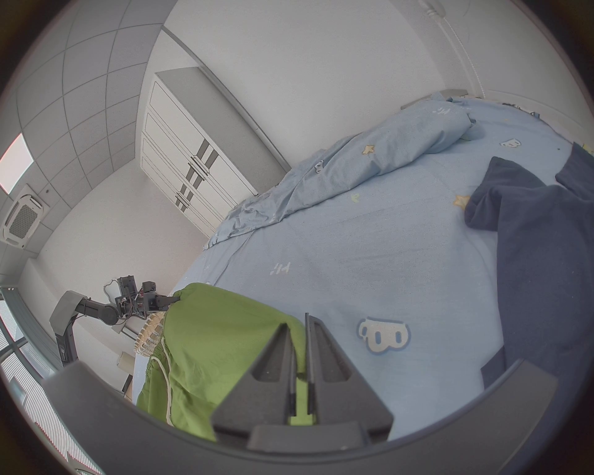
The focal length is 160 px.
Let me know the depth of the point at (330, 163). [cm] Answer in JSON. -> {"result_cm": 46.0}
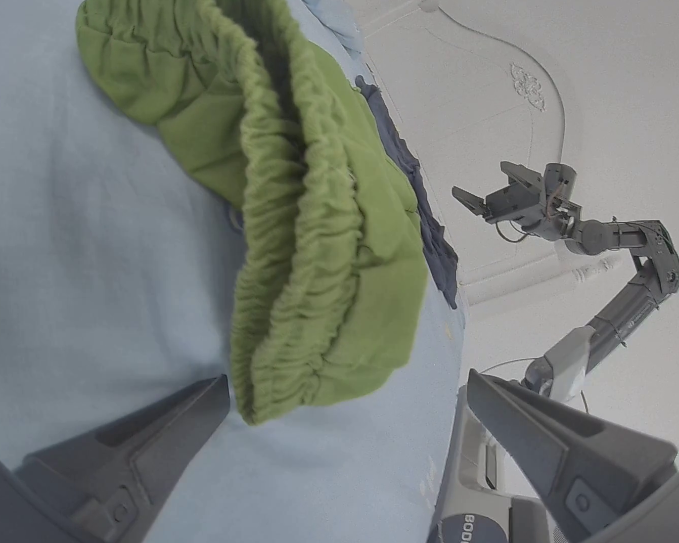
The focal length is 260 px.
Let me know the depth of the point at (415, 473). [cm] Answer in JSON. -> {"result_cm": 19.0}
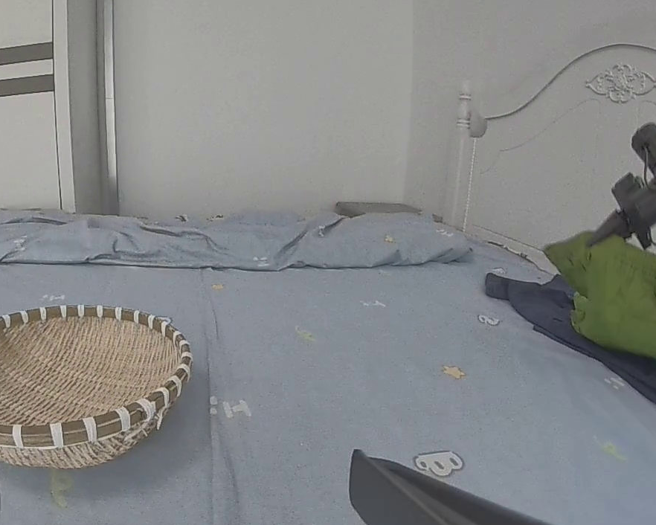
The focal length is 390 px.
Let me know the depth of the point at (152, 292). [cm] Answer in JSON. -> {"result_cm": 67.7}
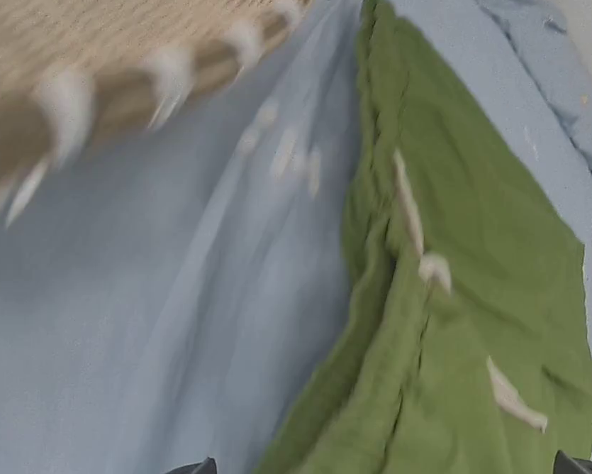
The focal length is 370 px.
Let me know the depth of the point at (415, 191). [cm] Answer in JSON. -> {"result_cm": 19.9}
